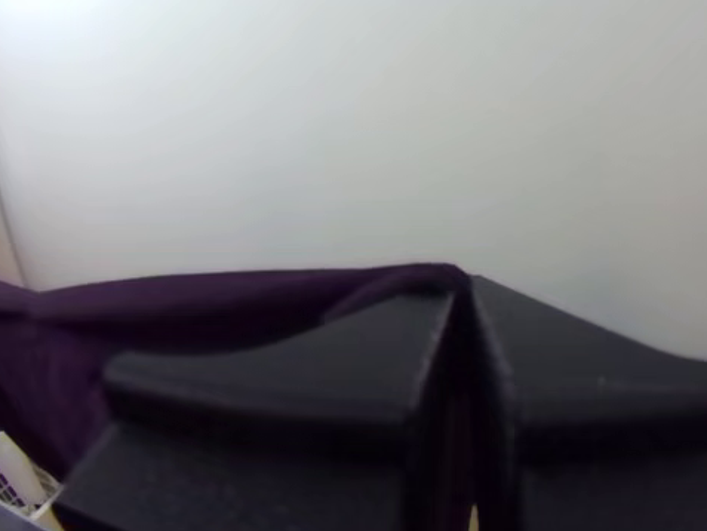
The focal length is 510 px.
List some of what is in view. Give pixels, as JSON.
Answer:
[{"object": "shirt", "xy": [157, 312]}]

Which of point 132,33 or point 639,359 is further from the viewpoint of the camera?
point 132,33

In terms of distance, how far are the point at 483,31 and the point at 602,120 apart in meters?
0.191

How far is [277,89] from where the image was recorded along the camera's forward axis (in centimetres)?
71.5

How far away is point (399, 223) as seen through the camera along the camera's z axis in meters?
0.715

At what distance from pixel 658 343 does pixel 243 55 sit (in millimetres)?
764

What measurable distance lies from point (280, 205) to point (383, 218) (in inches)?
6.52

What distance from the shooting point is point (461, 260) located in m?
0.704

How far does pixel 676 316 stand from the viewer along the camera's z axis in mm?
630

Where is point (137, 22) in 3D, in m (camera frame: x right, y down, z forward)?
(-0.414, -0.401, 0.787)

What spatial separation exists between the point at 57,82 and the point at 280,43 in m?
0.593

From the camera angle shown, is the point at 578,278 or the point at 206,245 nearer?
the point at 578,278

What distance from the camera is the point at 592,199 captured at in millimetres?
608

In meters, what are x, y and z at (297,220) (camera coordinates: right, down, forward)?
(-0.086, -0.066, 0.774)

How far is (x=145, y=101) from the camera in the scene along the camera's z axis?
0.825 metres

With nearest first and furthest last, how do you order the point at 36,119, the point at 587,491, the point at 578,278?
1. the point at 587,491
2. the point at 578,278
3. the point at 36,119

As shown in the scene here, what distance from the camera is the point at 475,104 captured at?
0.614 metres

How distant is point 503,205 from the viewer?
0.652 m
